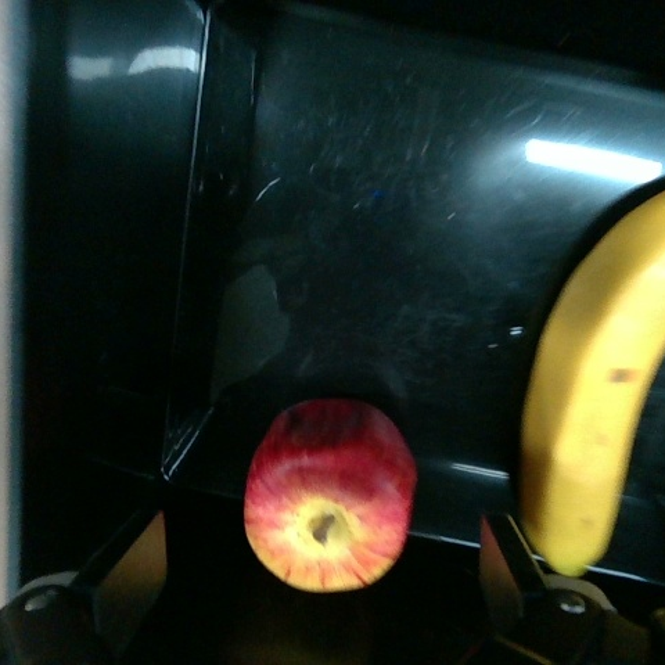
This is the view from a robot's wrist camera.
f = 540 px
Q1. Considering only the image's vertical axis, to reach the small red apple near [329, 496], which way does the banana near [601, 388] need to move?
A1. down

Q2. quick one: does the small red apple near [329, 496] move right or left to get to the banana near [601, 388]?
A2. right

